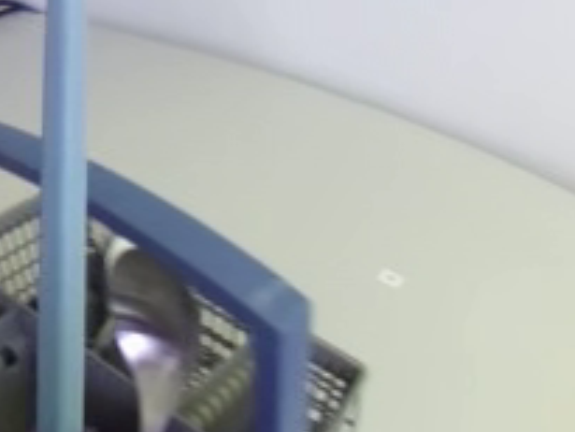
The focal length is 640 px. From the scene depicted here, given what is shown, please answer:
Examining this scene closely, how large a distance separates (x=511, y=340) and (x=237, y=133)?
356 millimetres

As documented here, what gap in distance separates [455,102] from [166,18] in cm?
41.8

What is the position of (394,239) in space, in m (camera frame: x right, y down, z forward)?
(0.094, 0.019, 0.555)

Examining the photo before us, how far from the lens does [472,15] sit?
25.63 inches

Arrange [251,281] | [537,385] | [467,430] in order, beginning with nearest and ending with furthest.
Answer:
[251,281] < [467,430] < [537,385]

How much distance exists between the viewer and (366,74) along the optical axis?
757 millimetres

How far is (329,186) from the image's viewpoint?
1.997 feet

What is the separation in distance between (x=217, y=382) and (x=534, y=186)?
1.641ft

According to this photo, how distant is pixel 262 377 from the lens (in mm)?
185

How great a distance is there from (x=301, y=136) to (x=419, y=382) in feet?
1.076

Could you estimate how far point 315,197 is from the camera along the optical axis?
59.3 centimetres

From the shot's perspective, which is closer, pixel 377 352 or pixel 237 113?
pixel 377 352

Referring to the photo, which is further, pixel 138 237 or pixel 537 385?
pixel 537 385

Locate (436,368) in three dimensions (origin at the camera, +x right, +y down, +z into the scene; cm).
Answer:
(11.1, 10.3, 44.1)

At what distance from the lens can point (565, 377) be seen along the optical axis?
448mm

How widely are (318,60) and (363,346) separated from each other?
1.424ft

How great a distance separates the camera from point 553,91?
2.099 ft

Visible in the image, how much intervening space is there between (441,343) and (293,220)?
0.173m

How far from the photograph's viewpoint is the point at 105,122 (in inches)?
26.76

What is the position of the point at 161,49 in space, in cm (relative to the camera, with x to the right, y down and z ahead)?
(-16.5, -23.2, 85.4)

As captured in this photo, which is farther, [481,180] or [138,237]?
[481,180]

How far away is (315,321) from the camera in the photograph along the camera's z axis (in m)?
0.474

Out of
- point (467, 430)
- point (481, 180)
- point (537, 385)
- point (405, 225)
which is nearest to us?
point (467, 430)
